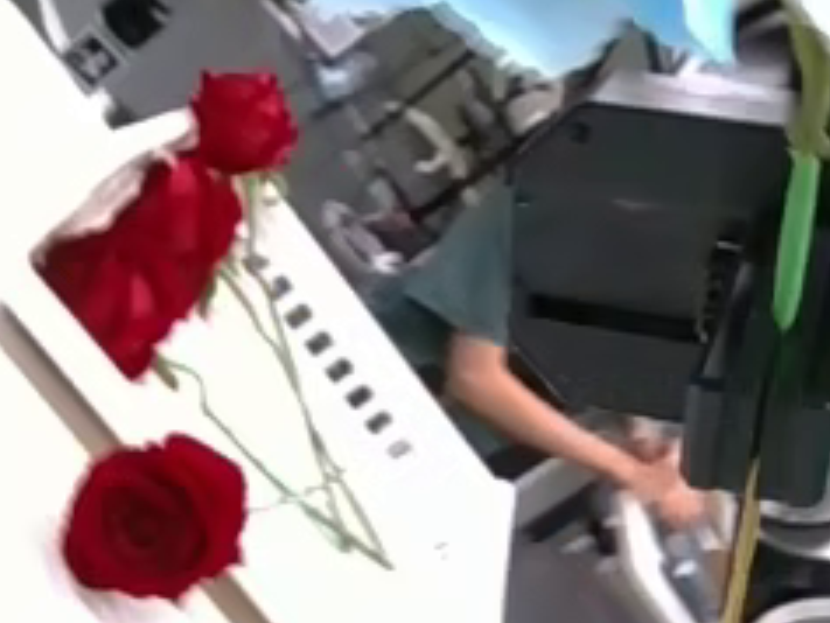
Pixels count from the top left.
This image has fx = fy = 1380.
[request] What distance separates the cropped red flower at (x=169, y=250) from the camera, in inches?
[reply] 32.2 inches
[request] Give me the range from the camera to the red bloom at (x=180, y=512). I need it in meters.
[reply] 0.698 meters
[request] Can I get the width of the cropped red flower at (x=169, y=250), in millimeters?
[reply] 72 millimeters
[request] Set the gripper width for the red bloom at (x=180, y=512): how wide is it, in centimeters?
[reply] 8.4 centimeters
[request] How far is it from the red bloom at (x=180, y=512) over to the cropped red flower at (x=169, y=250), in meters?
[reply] 0.198 meters
